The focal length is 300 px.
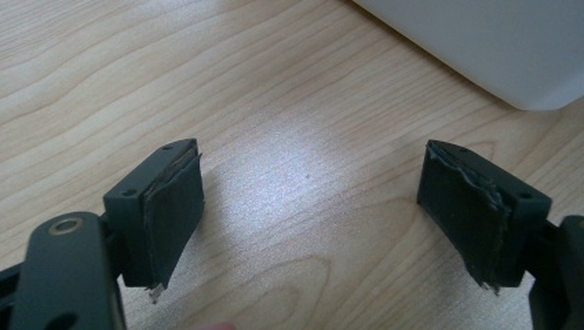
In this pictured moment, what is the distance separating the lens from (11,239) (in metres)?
0.103

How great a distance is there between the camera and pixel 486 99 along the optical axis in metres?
0.122

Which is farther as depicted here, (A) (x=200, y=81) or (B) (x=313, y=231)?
(A) (x=200, y=81)

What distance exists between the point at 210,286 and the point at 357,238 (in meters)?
0.052

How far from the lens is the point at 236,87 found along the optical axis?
4.88 inches

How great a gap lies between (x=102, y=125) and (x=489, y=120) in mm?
154

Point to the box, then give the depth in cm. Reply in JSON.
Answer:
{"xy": [482, 47], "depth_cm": 10.7}

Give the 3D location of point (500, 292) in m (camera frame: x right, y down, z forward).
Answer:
(0.068, 0.041, 0.096)

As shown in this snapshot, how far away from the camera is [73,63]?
0.128 m

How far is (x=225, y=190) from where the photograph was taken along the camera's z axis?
109mm

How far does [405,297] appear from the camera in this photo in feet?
0.314

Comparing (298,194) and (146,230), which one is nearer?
(146,230)

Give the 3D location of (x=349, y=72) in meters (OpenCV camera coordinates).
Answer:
(0.024, -0.040, 0.127)

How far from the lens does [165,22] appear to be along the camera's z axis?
0.136m

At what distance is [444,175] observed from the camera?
0.081 meters

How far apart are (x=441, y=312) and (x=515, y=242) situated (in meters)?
0.042

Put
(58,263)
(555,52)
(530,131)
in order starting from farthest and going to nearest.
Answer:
(530,131)
(555,52)
(58,263)
